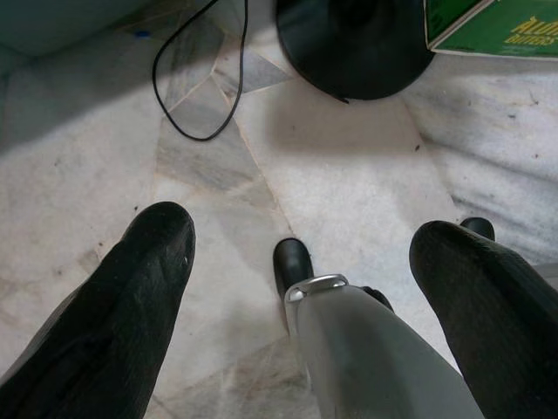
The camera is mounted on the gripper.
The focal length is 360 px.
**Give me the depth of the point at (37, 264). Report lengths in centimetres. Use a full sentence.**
The photo places the point at (37, 264) at a depth of 63.4 cm.

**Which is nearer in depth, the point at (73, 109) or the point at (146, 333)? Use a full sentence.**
Between the point at (73, 109) and the point at (146, 333), the one more in the foreground is the point at (146, 333).

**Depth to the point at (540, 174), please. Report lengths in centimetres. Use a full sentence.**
Relative to the camera, the point at (540, 174) sits at a depth of 63.8 cm.

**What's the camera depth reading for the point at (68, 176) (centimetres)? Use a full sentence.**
Measured from the camera, the point at (68, 176) is 62.8 cm away.

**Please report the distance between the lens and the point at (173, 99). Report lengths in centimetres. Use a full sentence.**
The distance from the camera to the point at (173, 99) is 62.4 cm.

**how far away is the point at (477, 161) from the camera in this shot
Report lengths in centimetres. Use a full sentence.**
In this image, the depth of the point at (477, 161) is roughly 63.7 cm.

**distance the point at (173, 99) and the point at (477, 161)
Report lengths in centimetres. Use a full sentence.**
The real-world distance between the point at (173, 99) and the point at (477, 161) is approximately 55.3 cm.

